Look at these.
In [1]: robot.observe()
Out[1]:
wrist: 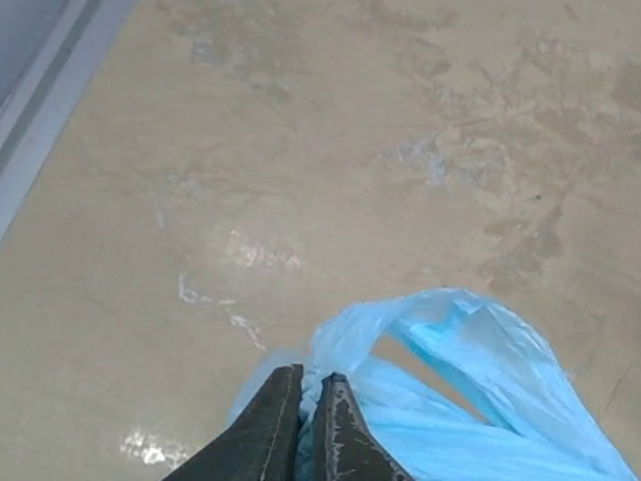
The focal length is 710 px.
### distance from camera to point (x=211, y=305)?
39.6 centimetres

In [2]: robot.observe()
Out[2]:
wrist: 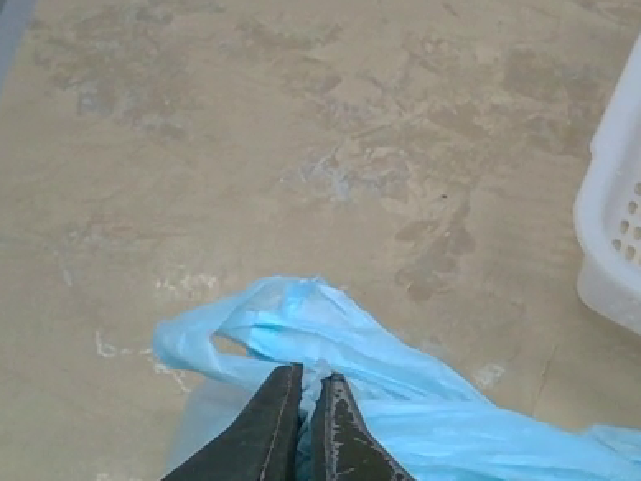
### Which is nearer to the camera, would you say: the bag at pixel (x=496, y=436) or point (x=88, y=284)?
the bag at pixel (x=496, y=436)

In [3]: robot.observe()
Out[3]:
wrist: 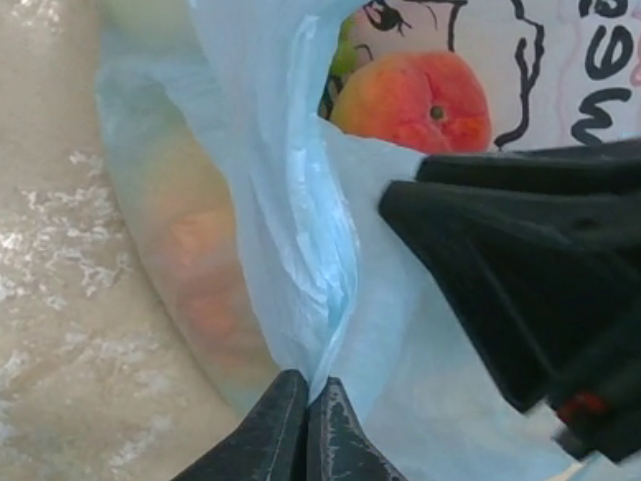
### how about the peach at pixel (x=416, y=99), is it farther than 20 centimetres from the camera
yep

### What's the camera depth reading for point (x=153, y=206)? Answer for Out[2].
42.8 centimetres

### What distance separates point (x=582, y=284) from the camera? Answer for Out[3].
16.8 centimetres

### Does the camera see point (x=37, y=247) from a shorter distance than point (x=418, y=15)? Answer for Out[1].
yep

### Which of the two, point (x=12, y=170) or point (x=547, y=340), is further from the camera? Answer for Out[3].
point (x=12, y=170)

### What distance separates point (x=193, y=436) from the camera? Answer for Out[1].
36.7 centimetres

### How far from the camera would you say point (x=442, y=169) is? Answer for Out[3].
22.5 centimetres

